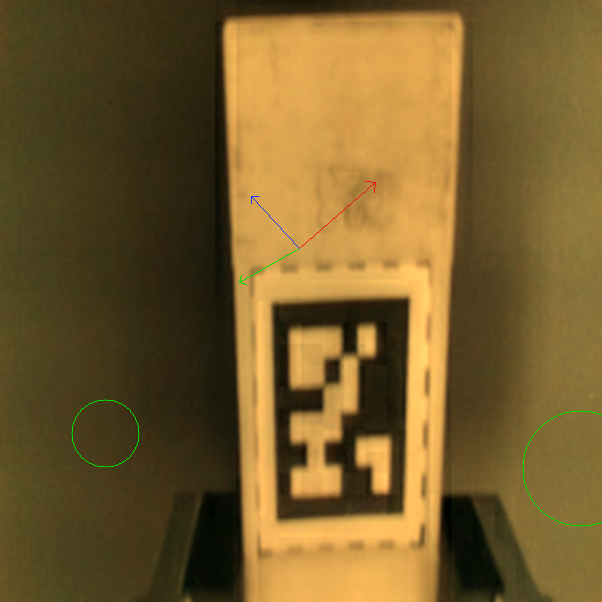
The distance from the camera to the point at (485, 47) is 89 millimetres.
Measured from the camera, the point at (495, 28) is 88 millimetres away.
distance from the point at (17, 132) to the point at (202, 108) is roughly 38 millimetres
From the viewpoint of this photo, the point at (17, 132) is 87 millimetres away.
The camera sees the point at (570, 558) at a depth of 108 millimetres.
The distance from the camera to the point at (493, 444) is 103 millimetres.
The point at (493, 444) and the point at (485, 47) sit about 52 millimetres from each other.
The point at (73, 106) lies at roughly 87 millimetres from the camera.
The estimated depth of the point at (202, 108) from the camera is 89 millimetres.
